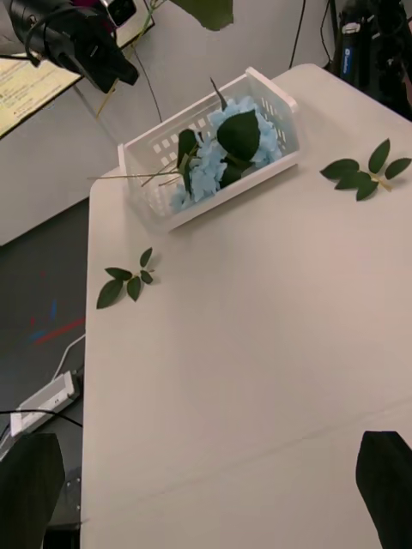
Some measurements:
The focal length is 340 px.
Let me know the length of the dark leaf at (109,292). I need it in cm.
6
